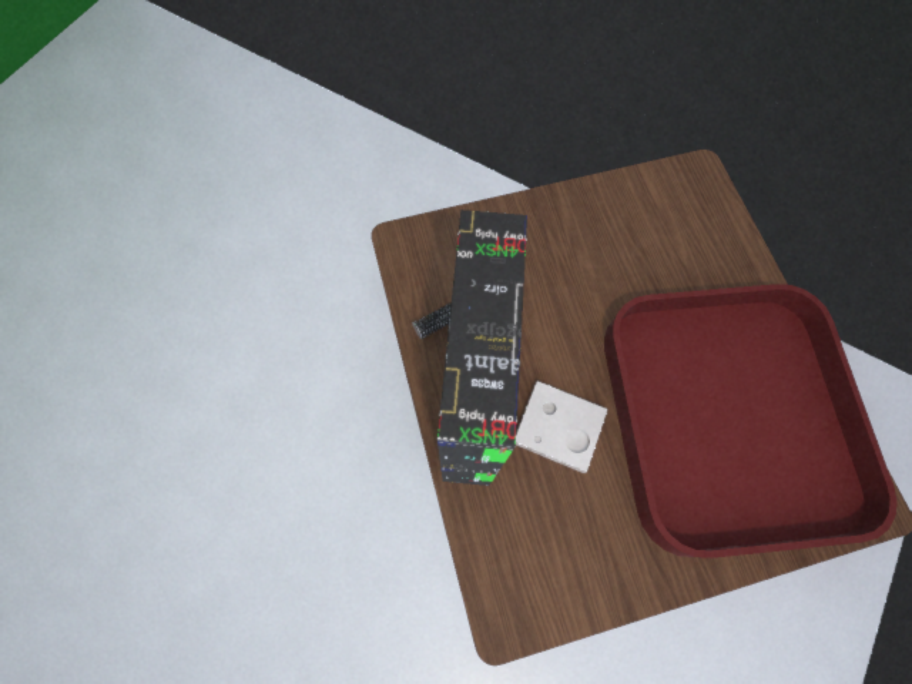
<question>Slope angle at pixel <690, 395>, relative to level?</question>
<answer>Approximately 0°</answer>
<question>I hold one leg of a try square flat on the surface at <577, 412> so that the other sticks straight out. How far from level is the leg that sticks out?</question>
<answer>Approximately 90°</answer>
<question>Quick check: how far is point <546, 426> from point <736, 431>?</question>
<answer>Approximately 181 mm</answer>
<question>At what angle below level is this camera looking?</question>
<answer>Approximately 70°</answer>
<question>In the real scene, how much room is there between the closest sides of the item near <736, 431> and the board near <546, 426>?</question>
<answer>Approximately 12 mm</answer>
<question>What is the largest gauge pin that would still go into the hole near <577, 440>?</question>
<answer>Approximately 23 mm</answer>
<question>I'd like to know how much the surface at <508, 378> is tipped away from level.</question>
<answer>Approximately 0°</answer>
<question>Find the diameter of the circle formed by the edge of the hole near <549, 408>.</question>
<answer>Approximately 13 mm</answer>
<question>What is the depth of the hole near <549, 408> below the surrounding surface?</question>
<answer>Approximately 7 mm</answer>
